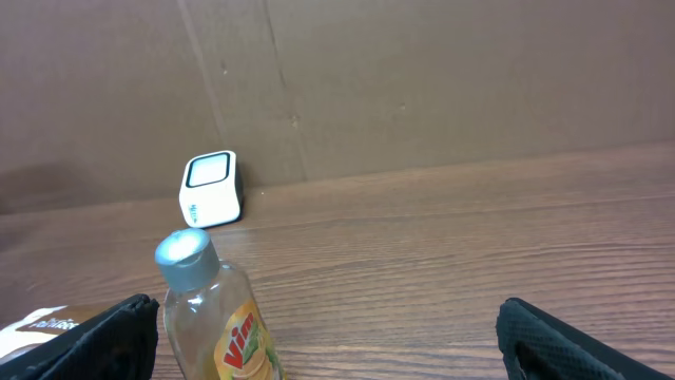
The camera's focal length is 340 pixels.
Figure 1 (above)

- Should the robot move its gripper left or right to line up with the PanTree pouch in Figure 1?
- Left
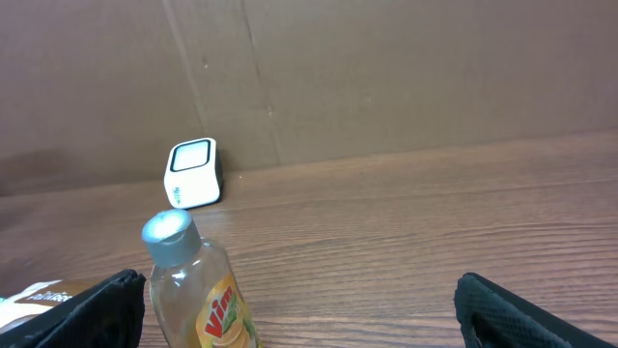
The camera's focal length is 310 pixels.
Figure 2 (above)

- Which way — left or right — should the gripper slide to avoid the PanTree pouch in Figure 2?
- Right
